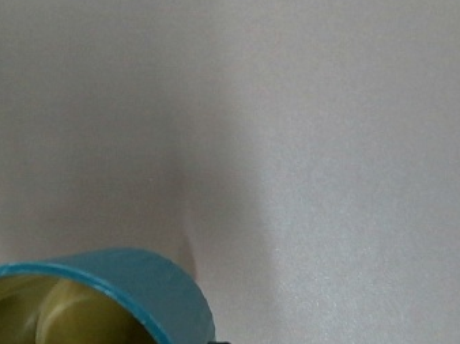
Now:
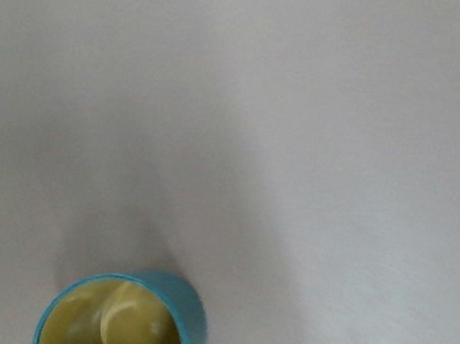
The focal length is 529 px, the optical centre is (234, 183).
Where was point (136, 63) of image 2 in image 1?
out of view
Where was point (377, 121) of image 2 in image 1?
out of view
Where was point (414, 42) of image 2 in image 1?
out of view
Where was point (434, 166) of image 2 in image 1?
out of view
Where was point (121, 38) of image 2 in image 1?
out of view
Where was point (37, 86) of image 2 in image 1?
out of view
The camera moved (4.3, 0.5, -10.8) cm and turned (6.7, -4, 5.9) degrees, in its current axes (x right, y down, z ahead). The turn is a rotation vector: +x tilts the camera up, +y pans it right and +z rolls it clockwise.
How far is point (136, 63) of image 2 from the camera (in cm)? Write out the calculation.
Same point in image 1: out of view, so can't triangulate
Depth: about 38.1 cm
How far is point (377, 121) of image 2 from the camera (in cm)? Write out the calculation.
Same point in image 1: out of view, so can't triangulate
Depth: about 36.0 cm
